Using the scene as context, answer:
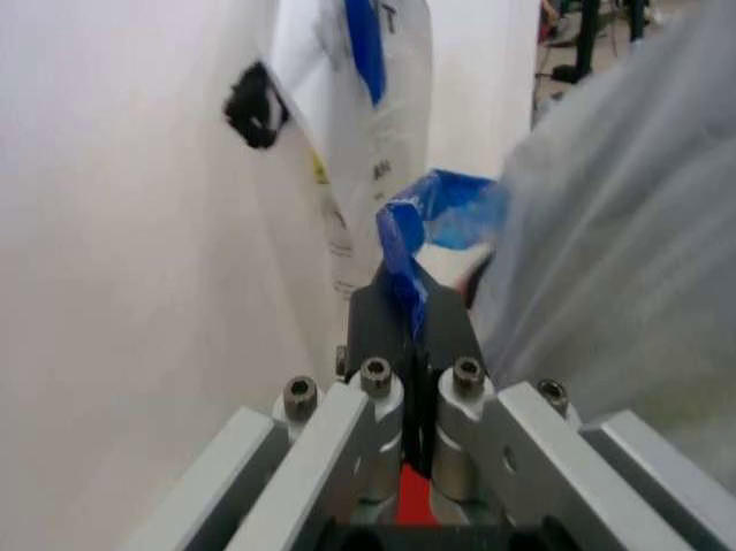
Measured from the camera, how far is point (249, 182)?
14.44 inches

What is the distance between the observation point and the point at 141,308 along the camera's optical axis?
0.32m

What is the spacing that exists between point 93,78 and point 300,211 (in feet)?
0.65

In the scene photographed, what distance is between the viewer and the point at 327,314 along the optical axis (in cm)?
48.0

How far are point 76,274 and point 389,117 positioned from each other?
1.151 feet

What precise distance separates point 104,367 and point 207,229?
0.12m

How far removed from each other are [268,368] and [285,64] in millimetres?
257

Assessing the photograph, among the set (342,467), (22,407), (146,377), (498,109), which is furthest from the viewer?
(498,109)

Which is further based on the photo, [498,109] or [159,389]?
[498,109]

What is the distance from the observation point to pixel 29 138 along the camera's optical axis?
0.823 feet

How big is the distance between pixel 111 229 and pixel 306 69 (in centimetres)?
18.2

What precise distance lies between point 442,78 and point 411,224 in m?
0.45

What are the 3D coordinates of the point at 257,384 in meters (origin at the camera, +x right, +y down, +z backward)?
(-0.126, 0.094, -0.428)

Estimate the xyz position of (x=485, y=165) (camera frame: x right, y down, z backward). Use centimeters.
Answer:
(21.3, -14.9, -67.5)

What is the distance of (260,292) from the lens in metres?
0.40

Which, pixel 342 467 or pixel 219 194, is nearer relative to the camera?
pixel 342 467

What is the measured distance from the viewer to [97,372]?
0.31 m

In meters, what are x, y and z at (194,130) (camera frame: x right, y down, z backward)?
(-0.149, -0.093, -0.321)

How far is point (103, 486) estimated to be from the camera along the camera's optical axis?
1.096 ft

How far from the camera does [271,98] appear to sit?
1.169ft

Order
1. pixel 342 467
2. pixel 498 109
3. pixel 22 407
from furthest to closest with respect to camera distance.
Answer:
pixel 498 109 > pixel 22 407 > pixel 342 467

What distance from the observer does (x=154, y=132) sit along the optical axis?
30.1cm
